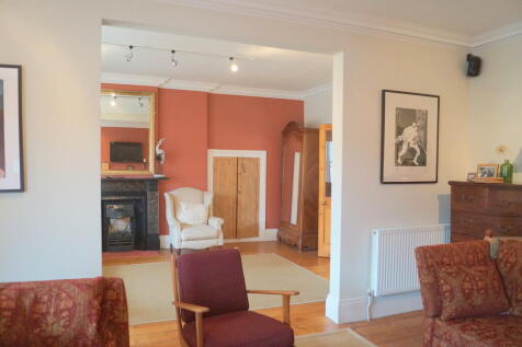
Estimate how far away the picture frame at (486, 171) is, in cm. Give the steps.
Edges: (476, 170), (498, 170)
True size ≈ 19.0 cm
Apparent size = 498 - 476 = 22 px
Focal length ≈ 390 px
Depth = focal length · true size / apparent size = 390 · 19.0 / 22 = 336.8 cm
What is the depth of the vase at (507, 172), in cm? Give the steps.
Edges: (507, 159), (506, 183)
True size ≈ 19.4 cm
Apparent size = √((507 - 506)² + (183 - 159)²) = 24 px
Depth = focal length · true size / apparent size = 390 · 19.4 / 24 = 315.2 cm
